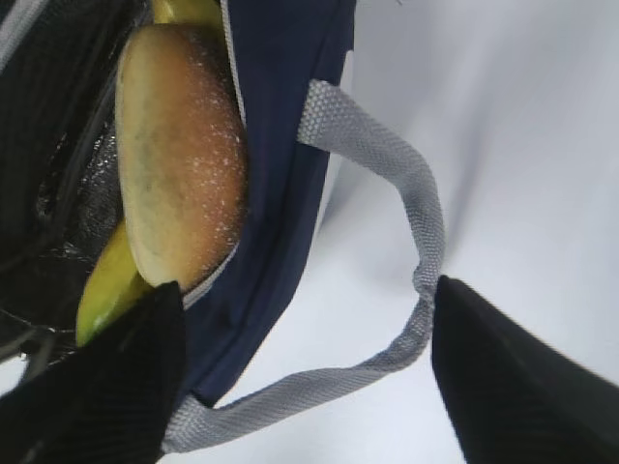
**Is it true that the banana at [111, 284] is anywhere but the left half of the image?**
No.

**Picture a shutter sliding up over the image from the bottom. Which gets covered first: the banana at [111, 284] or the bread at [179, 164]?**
The banana.

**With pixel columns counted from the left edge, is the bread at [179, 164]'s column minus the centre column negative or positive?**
Negative.

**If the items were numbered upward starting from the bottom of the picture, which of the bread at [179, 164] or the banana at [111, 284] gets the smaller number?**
The banana.

